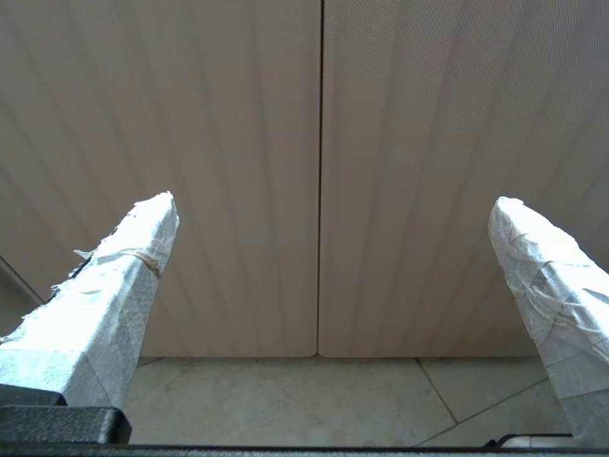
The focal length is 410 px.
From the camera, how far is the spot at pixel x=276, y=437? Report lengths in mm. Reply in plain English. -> Along the camera's viewing axis, the spot at pixel x=276, y=437 is 676 millimetres out.
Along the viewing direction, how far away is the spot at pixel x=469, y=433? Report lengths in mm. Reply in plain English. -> In camera coordinates, the spot at pixel x=469, y=433 has a depth of 679 millimetres.
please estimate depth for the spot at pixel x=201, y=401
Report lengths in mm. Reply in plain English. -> The picture puts the spot at pixel x=201, y=401 at a depth of 711 millimetres.
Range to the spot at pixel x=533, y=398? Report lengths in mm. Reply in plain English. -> The spot at pixel x=533, y=398 lies at roughly 708 millimetres from the camera.
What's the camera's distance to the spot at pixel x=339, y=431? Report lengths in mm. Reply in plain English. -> The picture puts the spot at pixel x=339, y=431 at a depth of 676 millimetres.
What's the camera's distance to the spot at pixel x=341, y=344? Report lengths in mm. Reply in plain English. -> Seen from the camera, the spot at pixel x=341, y=344 lies at a depth of 729 millimetres.
